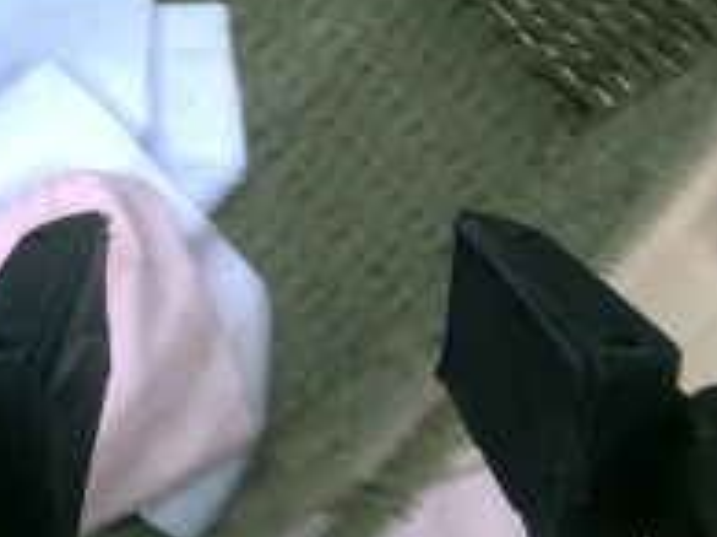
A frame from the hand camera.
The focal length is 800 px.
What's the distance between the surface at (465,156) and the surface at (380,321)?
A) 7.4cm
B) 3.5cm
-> A)
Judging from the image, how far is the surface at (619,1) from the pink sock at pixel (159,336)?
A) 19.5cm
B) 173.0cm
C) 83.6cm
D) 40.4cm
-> A)
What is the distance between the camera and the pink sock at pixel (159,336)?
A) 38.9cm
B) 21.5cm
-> B)
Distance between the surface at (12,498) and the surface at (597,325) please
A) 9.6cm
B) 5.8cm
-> B)
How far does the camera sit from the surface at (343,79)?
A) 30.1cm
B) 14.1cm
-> A)
